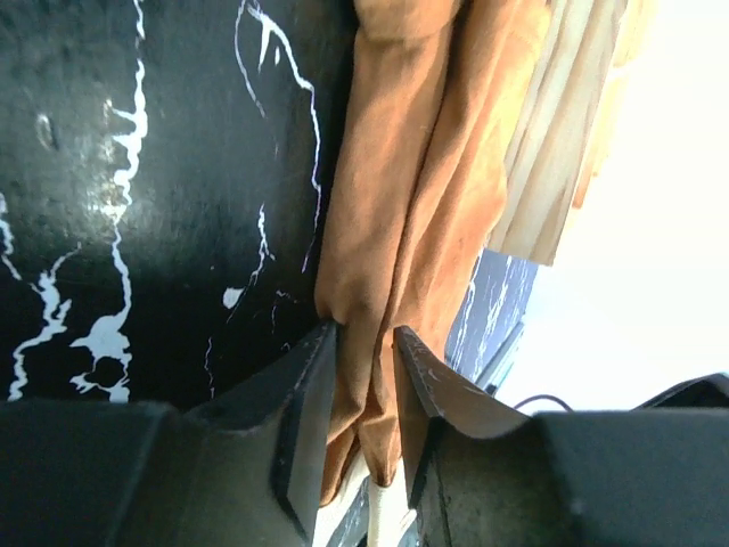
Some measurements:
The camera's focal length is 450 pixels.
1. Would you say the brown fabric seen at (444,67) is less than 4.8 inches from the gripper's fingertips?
yes
